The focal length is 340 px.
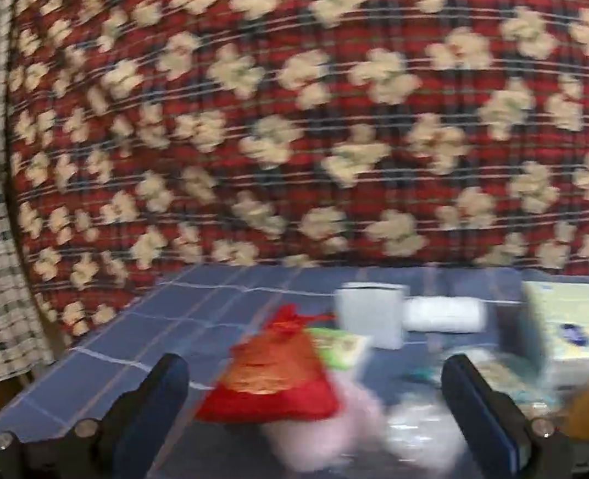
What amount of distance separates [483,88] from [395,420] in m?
0.372

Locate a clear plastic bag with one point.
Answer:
(420, 432)

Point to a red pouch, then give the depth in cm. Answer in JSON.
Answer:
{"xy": [272, 377], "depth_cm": 17.4}

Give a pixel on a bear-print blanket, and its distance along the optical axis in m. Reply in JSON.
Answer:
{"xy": [351, 83], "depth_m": 0.372}

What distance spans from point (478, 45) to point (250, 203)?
0.374m

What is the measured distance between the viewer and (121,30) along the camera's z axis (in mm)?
427

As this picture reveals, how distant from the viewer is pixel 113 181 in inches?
22.05

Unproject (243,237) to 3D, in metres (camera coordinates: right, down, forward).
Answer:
(-0.079, -0.004, 0.514)

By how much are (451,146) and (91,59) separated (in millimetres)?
587

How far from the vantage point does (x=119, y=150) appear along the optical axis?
53.3 centimetres

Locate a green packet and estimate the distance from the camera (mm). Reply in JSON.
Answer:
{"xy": [343, 350], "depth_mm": 248}

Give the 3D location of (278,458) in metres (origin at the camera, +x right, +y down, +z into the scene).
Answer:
(-0.012, 0.137, 0.179)

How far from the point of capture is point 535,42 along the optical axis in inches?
11.26

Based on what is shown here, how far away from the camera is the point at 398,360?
26.2cm

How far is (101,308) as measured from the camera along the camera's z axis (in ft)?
2.084

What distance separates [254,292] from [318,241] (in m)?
0.119

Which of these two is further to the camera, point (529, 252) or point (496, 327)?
point (529, 252)

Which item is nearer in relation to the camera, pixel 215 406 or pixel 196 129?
pixel 215 406

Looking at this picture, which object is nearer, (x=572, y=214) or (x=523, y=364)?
(x=523, y=364)

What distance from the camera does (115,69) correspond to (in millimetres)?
443

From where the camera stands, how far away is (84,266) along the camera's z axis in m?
0.616
